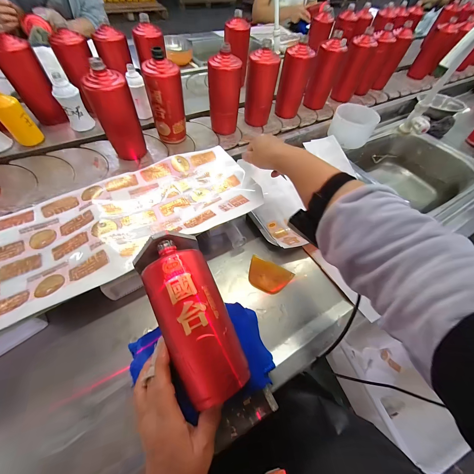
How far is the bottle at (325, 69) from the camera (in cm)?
71.8
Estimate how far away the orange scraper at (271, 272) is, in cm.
40.8
